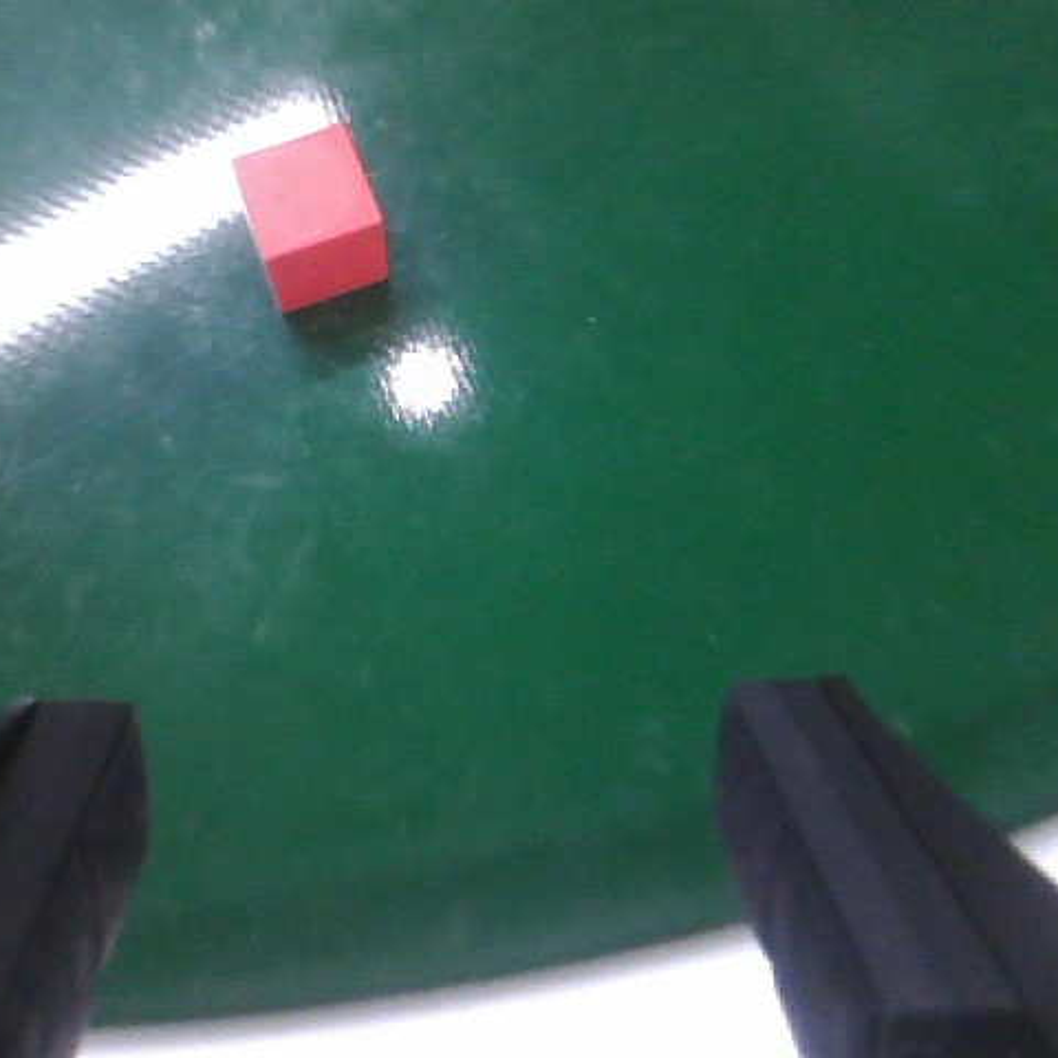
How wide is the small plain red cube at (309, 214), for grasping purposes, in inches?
1.4 in
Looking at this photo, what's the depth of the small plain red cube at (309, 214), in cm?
29.8 cm
